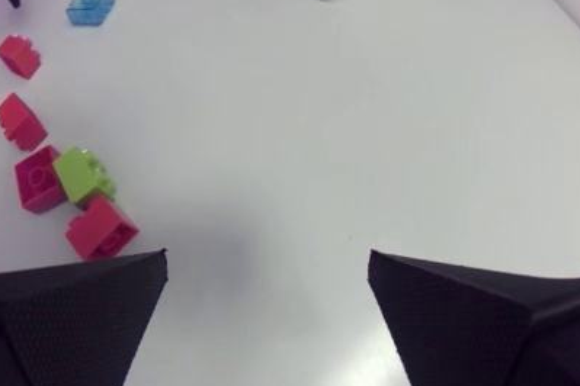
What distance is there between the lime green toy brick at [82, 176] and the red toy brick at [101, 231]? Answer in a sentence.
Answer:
I get 34 mm.
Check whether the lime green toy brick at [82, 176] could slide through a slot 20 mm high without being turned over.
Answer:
No
